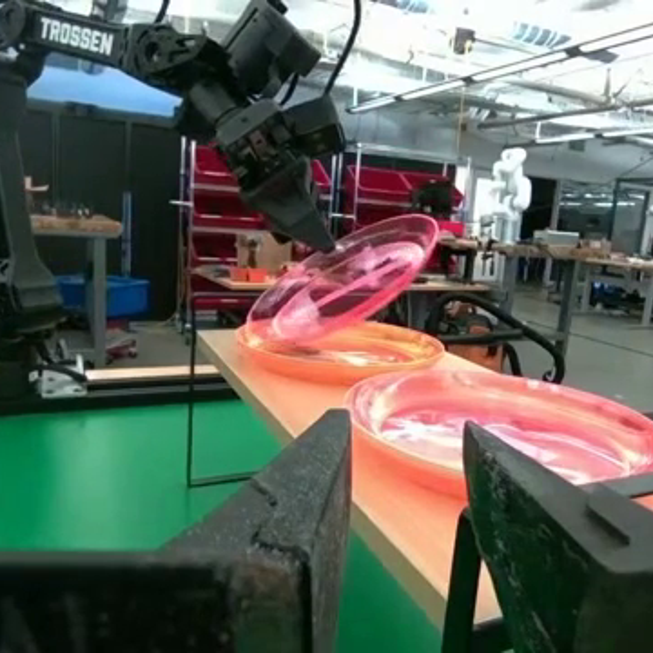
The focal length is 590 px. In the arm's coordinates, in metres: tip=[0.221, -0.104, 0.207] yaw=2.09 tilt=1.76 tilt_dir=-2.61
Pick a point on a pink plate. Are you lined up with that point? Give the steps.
Pink plate: at (329, 292)
Spot straight below the gripper: below the image
Error right in the image ≈ -0.021 m
Error up in the image ≈ 0.368 m
Image right, in the arm's axes = (cos(yaw), sin(yaw)) = (cos(2.09), sin(2.09)) = (-0.496, 0.868)
Image up, in the arm's axes = (-sin(yaw), cos(yaw)) = (-0.868, -0.496)
Move = error right * image right + error up * image up = -0.021 * (-0.496, 0.868) + 0.368 * (-0.868, -0.496) = (-0.309, -0.201) m
Goal = tip + move = (0.221, -0.104) + (-0.309, -0.201) = (-0.088, -0.305) m
Length of the move = sqrt((-0.309)^2 + (-0.201)^2) = 0.369 m
Lined up (within 0.02 m)? 0.369 >= 0.02, so no
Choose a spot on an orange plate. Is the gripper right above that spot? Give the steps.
Orange plate: at (381, 345)
Spot straight below the gripper: below the image
Error right in the image ≈ 0.026 m
Error up in the image ≈ 0.371 m
Image right, in the arm's axes = (cos(yaw), sin(yaw)) = (cos(2.09), sin(2.09)) = (-0.496, 0.868)
Image up, in the arm's axes = (-sin(yaw), cos(yaw)) = (-0.868, -0.496)
Move = error right * image right + error up * image up = 0.026 * (-0.496, 0.868) + 0.371 * (-0.868, -0.496) = (-0.335, -0.161) m
Goal = tip + move = (0.221, -0.104) + (-0.335, -0.161) = (-0.114, -0.265) m
Length of the move = sqrt((-0.335)^2 + (-0.161)^2) = 0.372 m
Lined up (within 0.02 m)? 0.372 >= 0.02, so no
